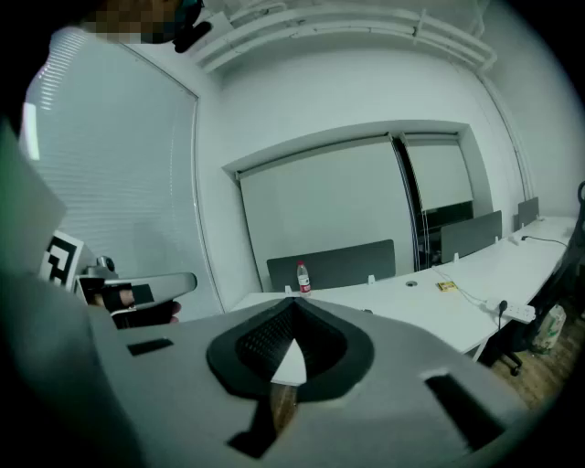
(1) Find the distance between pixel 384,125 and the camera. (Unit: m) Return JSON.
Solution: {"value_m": 0.724}
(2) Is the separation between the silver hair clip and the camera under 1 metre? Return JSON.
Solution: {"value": null}
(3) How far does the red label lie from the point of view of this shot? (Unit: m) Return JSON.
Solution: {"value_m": 0.776}
